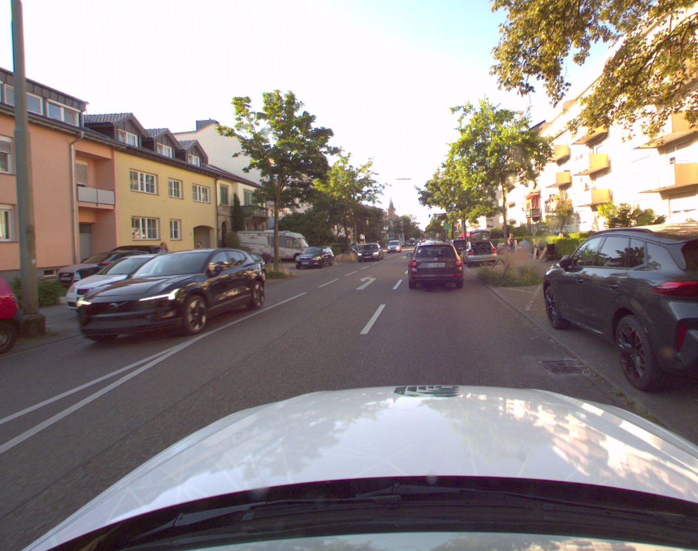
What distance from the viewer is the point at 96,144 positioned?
25.0m

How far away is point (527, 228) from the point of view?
5122cm

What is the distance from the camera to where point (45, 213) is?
872 inches

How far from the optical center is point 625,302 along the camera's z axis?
3.55m

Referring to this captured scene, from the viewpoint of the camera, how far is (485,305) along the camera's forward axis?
8892mm

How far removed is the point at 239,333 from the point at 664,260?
652cm

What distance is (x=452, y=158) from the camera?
13.2 meters

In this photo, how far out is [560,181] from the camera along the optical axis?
34970mm

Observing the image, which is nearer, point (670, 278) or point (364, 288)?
point (670, 278)

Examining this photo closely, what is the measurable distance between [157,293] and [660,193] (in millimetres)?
26210

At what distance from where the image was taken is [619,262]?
4.00 metres

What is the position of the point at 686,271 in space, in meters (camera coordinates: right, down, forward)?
(2.85, -0.01, 2.91)

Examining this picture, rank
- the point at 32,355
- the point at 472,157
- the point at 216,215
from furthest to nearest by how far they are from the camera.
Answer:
the point at 216,215
the point at 472,157
the point at 32,355

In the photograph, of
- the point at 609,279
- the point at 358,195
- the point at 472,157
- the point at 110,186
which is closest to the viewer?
the point at 609,279

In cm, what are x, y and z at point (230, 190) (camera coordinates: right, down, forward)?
(-1089, -812, 3967)

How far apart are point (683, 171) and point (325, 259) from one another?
71.9 feet

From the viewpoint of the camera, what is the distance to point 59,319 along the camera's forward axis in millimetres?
11123

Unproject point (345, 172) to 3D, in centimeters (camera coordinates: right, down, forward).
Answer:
(-16, -886, 3432)

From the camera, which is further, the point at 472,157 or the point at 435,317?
the point at 472,157

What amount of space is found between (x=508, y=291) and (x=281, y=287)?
8.82 meters

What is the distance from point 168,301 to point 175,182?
27280mm

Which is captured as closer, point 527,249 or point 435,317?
point 435,317

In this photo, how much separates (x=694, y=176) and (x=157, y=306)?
76.4 ft
